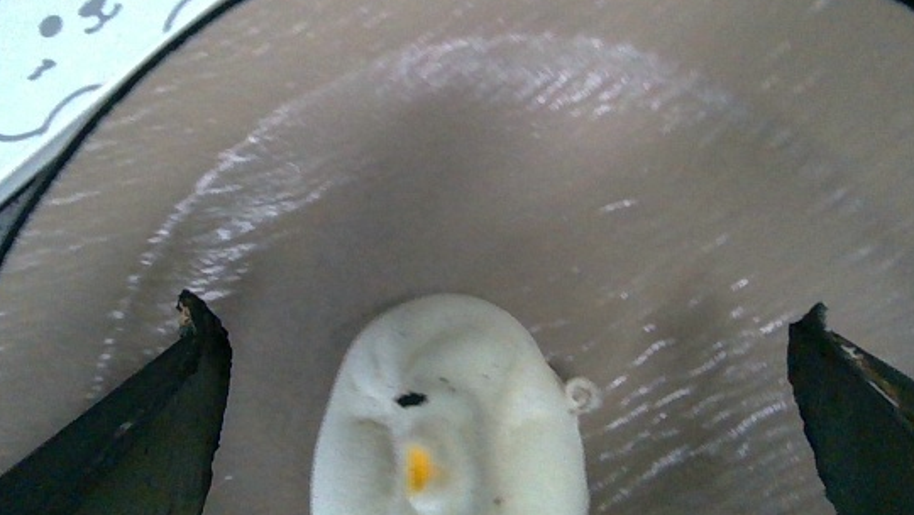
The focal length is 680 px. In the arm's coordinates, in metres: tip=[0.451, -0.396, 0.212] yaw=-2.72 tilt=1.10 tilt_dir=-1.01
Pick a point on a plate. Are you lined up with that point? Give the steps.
Plate: at (650, 132)
Spot straight below the gripper: (507, 358)
Gap right in the picture ~ 0.030 m
Gap up in the picture ~ 0.051 m
Picture right, in the arm's axes = (cos(yaw), sin(yaw)) = (cos(-2.72), sin(-2.72)) = (-0.912, -0.409)
Picture up, in the arm's axes = (-sin(yaw), cos(yaw)) = (0.409, -0.912)
Move = gap right * picture right + gap up * picture up = 0.030 * (-0.912, -0.409) + 0.051 * (0.409, -0.912) = (-0.007, -0.059) m
Goal = tip + move = (0.451, -0.396) + (-0.007, -0.059) = (0.444, -0.455) m
Distance to move = sqrt((-0.007)**2 + (-0.059)**2) = 0.059 m
Lined up (within 0.02 m)? 0.059 >= 0.02, so no
